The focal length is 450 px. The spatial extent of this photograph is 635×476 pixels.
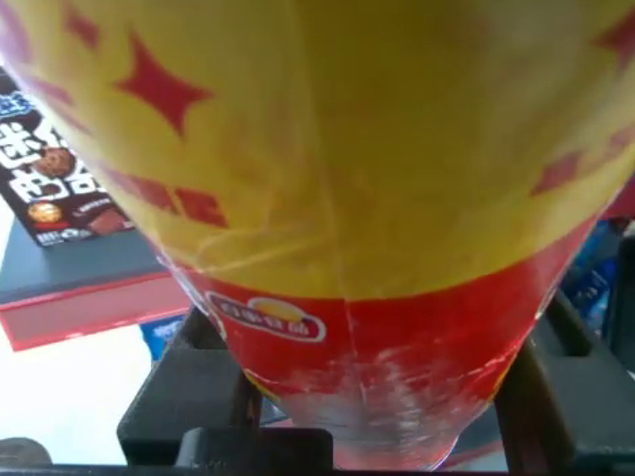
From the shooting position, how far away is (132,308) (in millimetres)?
347

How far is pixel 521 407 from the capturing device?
0.08m

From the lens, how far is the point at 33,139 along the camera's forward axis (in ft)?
0.90

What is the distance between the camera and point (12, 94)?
25.6 cm

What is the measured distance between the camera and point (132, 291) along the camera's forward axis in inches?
13.44

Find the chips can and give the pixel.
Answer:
[375,196]

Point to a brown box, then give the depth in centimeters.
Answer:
(37,163), 28.5 centimeters

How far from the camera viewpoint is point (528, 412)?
77mm
